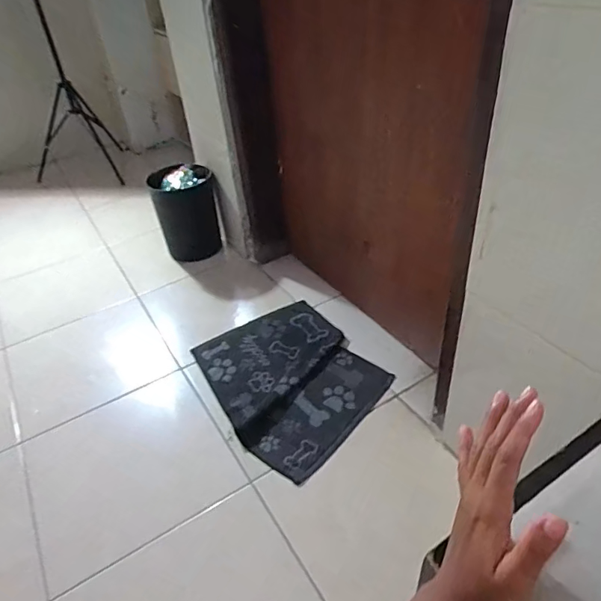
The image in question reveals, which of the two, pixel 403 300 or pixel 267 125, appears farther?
pixel 267 125

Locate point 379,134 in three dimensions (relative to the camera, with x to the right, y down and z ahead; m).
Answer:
(0.175, -0.367, 1.059)

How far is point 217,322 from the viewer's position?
5.438 feet

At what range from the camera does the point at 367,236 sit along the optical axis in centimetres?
126.3

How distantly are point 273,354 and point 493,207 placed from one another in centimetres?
77.6

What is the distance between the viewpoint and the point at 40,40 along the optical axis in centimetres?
224.0

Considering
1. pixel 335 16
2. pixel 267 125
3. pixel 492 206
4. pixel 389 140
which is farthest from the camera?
pixel 267 125

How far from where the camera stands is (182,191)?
5.662 feet

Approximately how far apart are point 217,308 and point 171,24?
3.048ft

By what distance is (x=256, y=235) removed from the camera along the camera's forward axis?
67.13 inches

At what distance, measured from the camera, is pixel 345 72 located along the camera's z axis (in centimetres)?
108.4

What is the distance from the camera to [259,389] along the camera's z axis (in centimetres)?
122.6

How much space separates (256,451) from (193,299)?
724mm

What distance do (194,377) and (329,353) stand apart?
36.8cm

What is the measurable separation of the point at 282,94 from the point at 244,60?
156 mm

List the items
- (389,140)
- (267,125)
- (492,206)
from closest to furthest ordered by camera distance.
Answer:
(492,206), (389,140), (267,125)

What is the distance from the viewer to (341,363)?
1256 millimetres

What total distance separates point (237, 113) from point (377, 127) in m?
0.541

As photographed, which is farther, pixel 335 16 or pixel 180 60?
pixel 180 60

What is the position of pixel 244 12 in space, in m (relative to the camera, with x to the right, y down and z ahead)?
(-0.154, -0.788, 1.308)

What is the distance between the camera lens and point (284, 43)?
127.2 cm

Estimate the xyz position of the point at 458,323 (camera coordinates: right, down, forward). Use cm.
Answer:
(28.1, 4.1, 85.1)

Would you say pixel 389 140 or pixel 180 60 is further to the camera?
pixel 180 60
